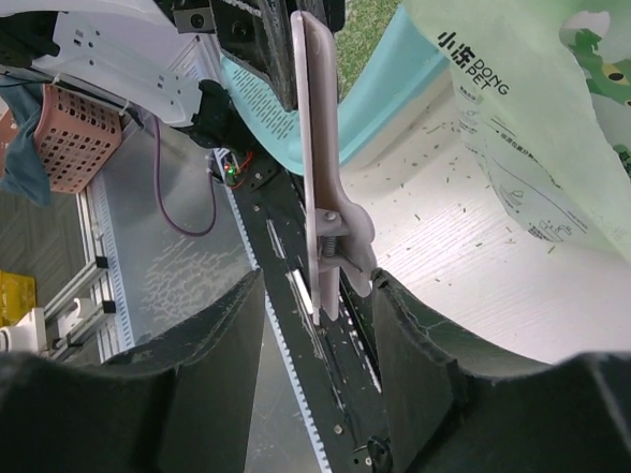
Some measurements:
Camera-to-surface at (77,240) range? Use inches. about 112.2 inches
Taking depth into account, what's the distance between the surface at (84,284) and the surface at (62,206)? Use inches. about 99.5 inches
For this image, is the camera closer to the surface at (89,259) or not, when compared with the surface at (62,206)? yes
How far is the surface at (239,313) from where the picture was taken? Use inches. about 4.1 inches
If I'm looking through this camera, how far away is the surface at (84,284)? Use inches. about 37.0 inches
